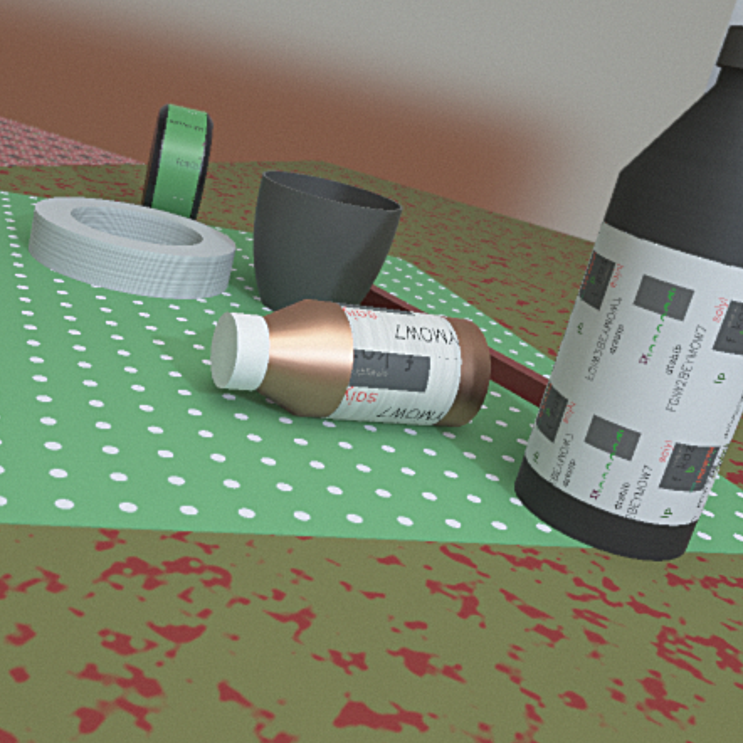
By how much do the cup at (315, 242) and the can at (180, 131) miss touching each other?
About 68 mm.

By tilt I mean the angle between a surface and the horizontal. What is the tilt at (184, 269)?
About 90°.

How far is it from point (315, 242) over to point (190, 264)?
About 67 mm.

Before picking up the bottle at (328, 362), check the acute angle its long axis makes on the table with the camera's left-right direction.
About 26°.

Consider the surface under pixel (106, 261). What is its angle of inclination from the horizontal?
About 90°.

